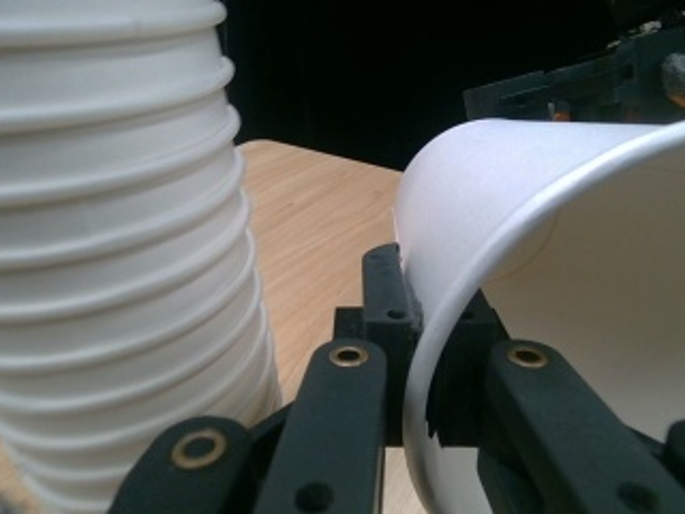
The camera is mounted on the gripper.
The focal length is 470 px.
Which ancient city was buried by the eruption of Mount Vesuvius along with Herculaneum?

Pompeii was buried along with Herculaneum in AD 79.

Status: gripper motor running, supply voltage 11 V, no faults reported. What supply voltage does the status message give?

The supply voltage is 11 V.

Does point (157, 221) appear deeper in the image than the cup wall located at (602, 268)?

no

Which is closer: point (482, 193), point (621, 281)?

Of point (482, 193) and point (621, 281), the shallower in depth is point (482, 193).

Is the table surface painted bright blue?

No, it looks like light wood.

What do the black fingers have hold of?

The rim of a white cup.

How far is point (384, 210) from where the picture was taken?

In this image, the depth of point (384, 210) is roughly 18.8 in.

Let me know the depth of point (168, 375).

From where the picture was taken, point (168, 375) is about 4.9 in away.

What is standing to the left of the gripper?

A stack of white cups.

